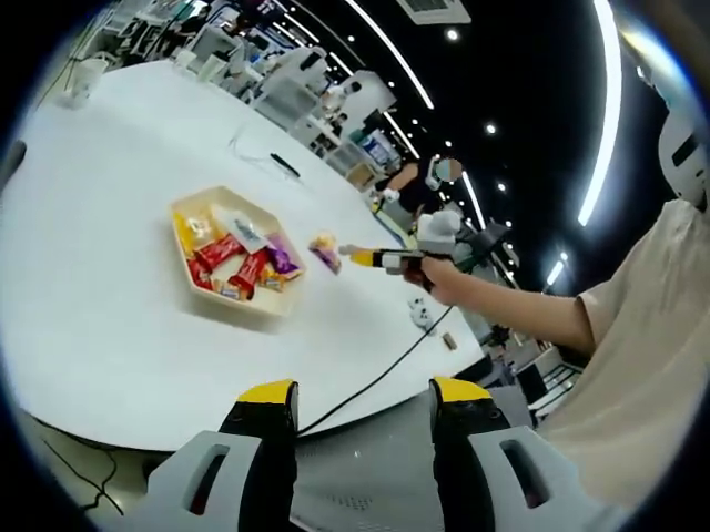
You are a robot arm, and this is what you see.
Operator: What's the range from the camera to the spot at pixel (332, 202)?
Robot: 0.81 m
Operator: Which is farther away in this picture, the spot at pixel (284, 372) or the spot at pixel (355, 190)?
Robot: the spot at pixel (355, 190)
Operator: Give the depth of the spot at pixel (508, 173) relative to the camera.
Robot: 3.44 m
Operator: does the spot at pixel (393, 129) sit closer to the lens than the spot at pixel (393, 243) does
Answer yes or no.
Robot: no
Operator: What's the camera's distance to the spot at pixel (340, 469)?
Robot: 0.20 m
